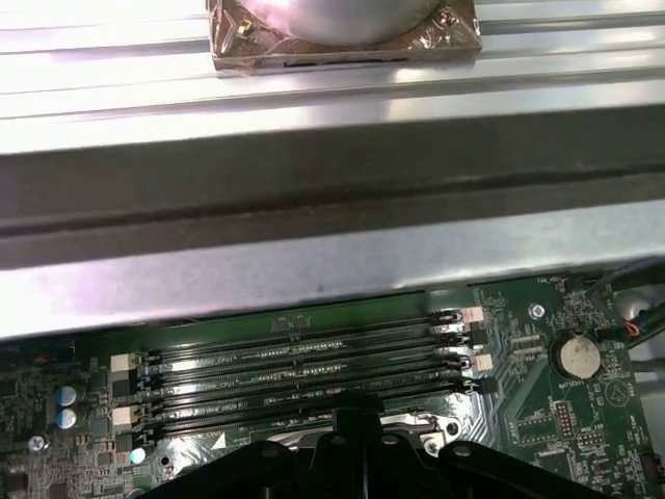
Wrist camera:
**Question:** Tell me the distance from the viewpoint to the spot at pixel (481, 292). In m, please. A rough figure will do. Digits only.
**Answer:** 0.20

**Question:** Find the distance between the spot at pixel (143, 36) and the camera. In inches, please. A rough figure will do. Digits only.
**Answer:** 9

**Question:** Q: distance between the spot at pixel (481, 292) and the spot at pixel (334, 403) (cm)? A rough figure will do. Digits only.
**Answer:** 9

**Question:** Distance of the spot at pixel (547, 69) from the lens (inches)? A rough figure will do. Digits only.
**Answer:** 10

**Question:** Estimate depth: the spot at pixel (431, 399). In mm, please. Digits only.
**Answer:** 190

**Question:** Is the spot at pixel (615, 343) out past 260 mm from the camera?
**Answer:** No

